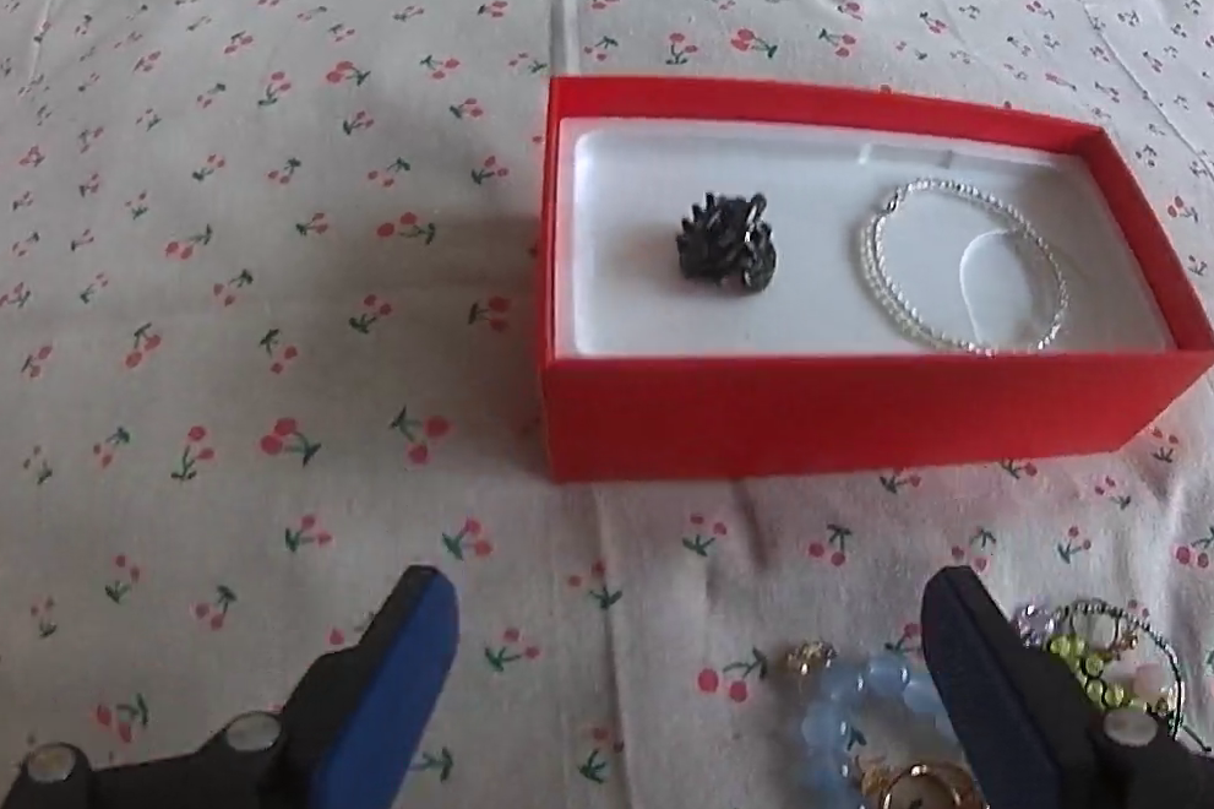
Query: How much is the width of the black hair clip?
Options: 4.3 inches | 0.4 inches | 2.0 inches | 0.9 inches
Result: 0.9 inches
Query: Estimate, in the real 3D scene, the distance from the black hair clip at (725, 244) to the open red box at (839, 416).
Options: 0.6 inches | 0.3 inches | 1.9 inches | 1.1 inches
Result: 1.9 inches
